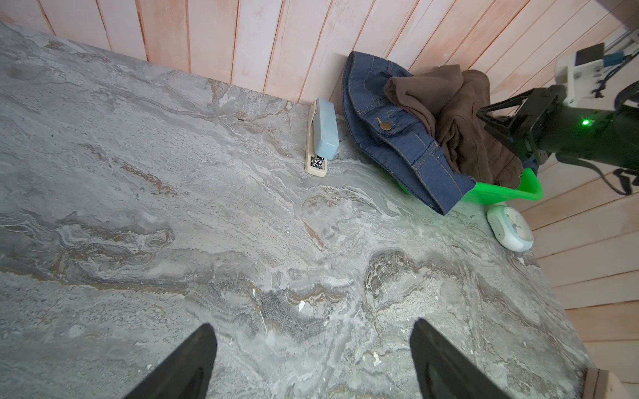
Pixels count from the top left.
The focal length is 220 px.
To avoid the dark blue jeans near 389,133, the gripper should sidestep left.
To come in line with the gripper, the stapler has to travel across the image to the left.
